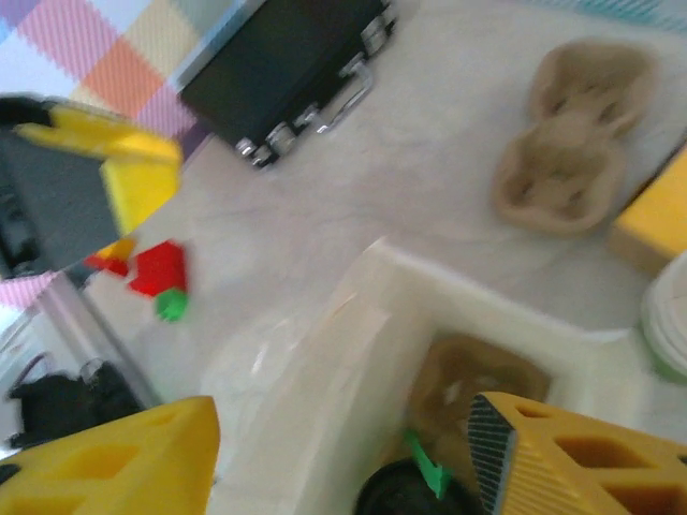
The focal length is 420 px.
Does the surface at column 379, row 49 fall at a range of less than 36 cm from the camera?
No
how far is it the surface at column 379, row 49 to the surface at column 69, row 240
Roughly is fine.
Straight line: 55 cm.
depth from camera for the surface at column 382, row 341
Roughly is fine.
Approximately 26 cm.
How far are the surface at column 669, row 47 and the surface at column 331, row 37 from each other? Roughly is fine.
Approximately 40 cm.
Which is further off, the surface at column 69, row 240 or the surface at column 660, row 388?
I think the surface at column 660, row 388.
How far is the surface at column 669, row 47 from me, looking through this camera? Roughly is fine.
Estimated at 47 cm.
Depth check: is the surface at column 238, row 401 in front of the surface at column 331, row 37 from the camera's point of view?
Yes
